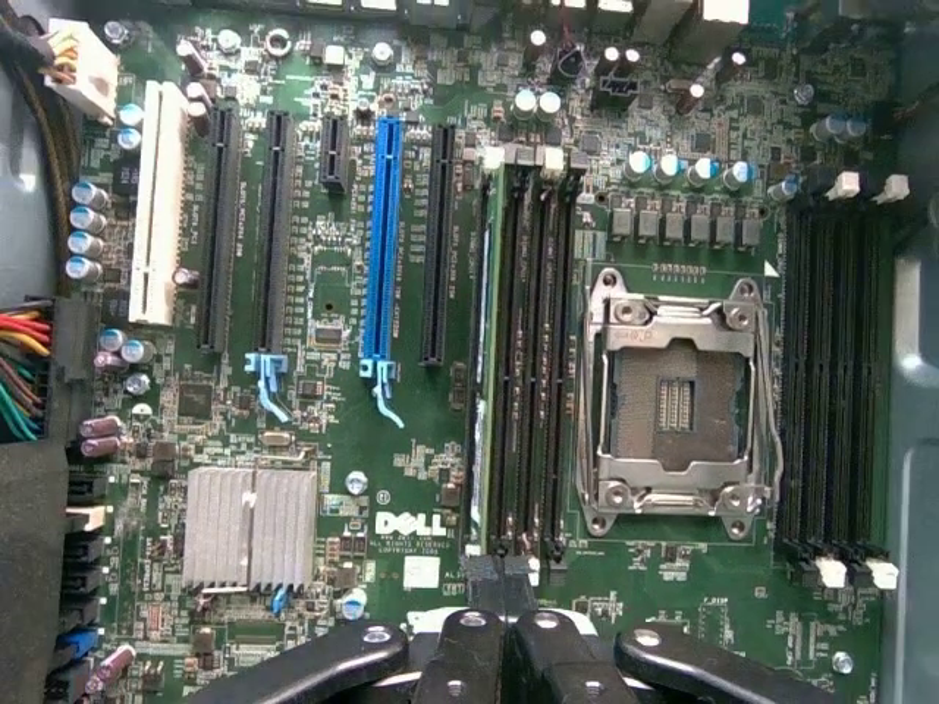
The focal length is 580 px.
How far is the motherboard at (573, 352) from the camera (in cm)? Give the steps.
Real span ≈ 30.7 cm
Opposite edges: (97, 352), (888, 352)
Span in pixels = 888 - 97 = 791 px
Distance = focal length × real span / span in pixels = 580 × 30.7 / 791 = 22.5 cm
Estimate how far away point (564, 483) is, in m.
0.22
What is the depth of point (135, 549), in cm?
21.3
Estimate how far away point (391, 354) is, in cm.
22.2
